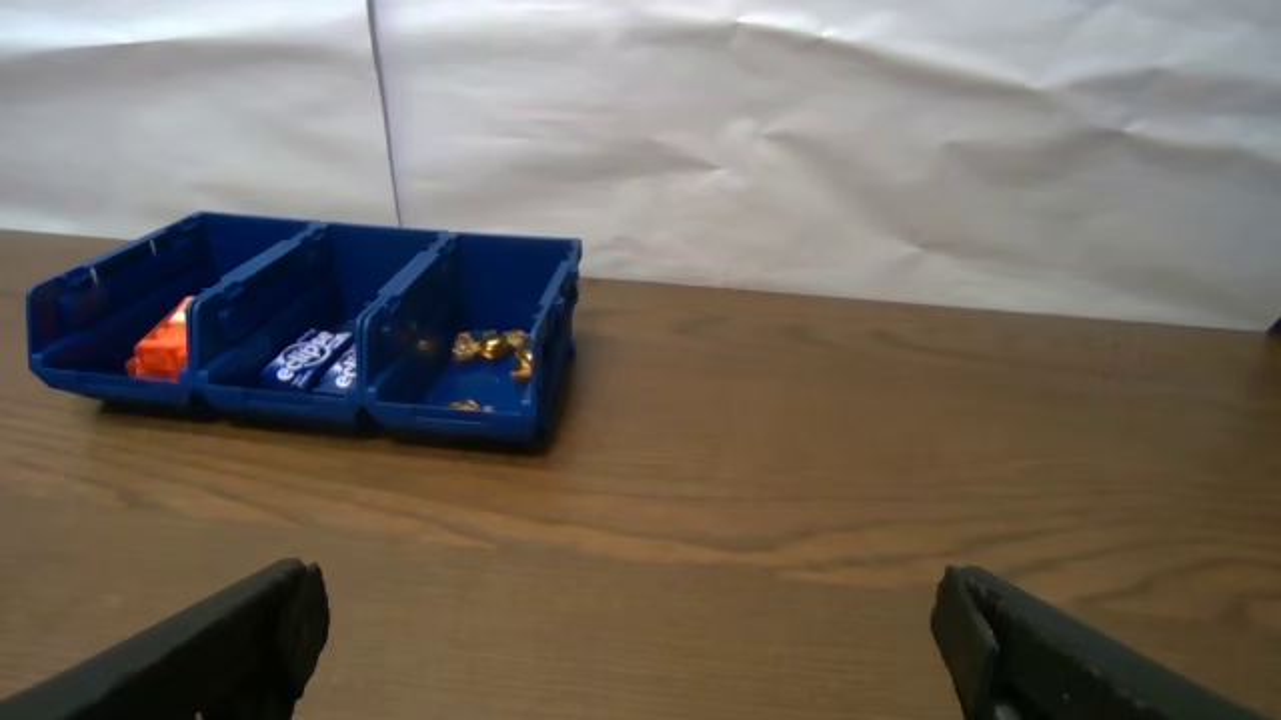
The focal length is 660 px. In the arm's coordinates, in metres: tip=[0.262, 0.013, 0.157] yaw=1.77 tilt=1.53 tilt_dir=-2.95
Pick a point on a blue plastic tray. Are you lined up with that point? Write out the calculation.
Blue plastic tray: at (283, 279)
Going straight down, the gripper lands: below the image
Offset right in the image ≈ -0.237 m
Offset up in the image ≈ 0.327 m
Image right, in the arm's axes = (cos(yaw), sin(yaw)) = (cos(1.77), sin(1.77)) = (-0.198, 0.980)
Image up, in the arm's axes = (-sin(yaw), cos(yaw)) = (-0.980, -0.198)
Move = offset right × image right + offset up × image up = -0.237 × (-0.198, 0.980) + 0.327 × (-0.980, -0.198) = (-0.274, -0.297) m
Goal = tip + move = (0.262, 0.013) + (-0.274, -0.297) = (-0.012, -0.284) m
Distance to move = √((-0.274)² + (-0.297)²) = 0.404 m
Lined up (within 0.02 m)? 0.404 ≥ 0.02, so no
